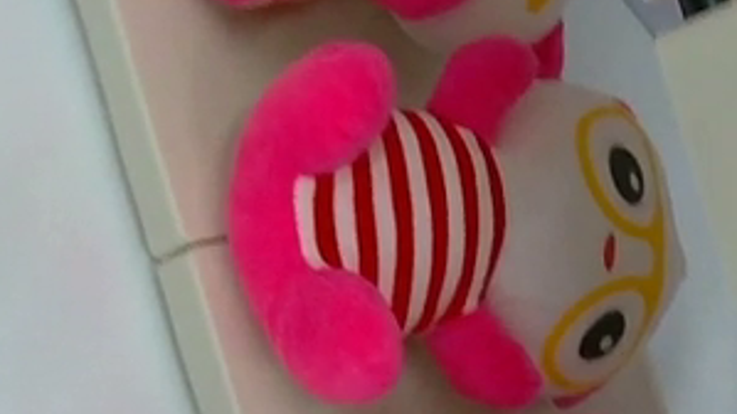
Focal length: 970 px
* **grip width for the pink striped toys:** 12 cm.
